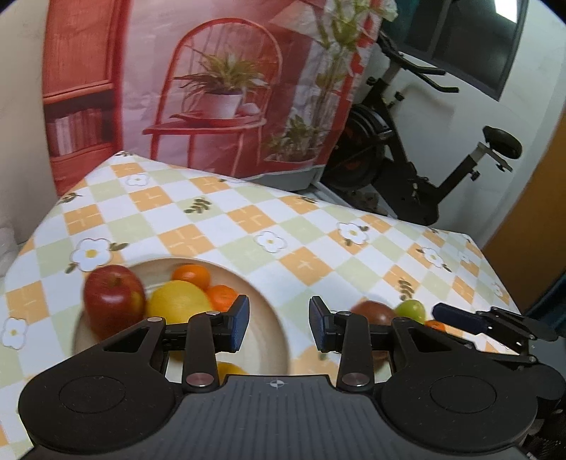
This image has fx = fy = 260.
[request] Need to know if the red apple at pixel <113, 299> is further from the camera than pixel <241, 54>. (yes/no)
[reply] No
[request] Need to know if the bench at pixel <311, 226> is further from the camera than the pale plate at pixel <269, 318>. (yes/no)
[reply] Yes
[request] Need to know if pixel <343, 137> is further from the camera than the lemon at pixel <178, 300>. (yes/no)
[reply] Yes
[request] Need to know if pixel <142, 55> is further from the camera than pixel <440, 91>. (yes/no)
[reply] No
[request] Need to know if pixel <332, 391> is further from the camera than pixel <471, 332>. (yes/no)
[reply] No
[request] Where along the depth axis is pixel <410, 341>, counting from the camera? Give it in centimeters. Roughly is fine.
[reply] Around 7 cm
